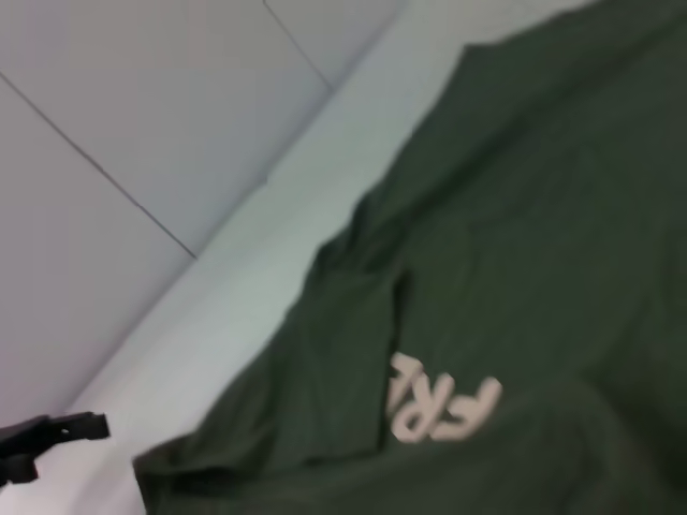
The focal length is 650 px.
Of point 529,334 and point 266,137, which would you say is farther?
point 266,137

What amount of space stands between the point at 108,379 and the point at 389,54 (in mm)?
658

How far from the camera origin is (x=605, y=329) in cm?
36.7

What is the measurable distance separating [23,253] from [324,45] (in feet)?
1.960

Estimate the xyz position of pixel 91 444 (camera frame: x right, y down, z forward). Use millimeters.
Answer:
(-293, 208, 747)

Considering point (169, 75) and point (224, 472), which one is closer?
point (224, 472)

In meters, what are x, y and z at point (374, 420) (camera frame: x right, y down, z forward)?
(0.017, 0.107, 0.442)

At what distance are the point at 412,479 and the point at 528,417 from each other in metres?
0.079

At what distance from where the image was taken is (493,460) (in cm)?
35.3

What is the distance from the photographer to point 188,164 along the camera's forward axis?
39.22 inches

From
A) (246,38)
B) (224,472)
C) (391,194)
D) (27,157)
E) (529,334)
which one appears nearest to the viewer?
(529,334)

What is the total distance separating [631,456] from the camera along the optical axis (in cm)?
29.2

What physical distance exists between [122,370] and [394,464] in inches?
21.83

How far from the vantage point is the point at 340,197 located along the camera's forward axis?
76.8 cm

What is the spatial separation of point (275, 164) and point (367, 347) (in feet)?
2.080

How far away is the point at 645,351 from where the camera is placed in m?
0.339

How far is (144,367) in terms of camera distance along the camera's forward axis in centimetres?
81.1

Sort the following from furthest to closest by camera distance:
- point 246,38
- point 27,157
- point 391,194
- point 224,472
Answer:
point 246,38
point 27,157
point 391,194
point 224,472

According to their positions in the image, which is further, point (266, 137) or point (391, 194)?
point (266, 137)

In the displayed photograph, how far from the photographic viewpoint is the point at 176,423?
2.112 ft

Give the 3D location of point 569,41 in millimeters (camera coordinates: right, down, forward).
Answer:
(218, -218, 648)

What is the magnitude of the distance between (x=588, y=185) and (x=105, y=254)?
696 mm

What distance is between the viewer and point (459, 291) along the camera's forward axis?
19.01 inches
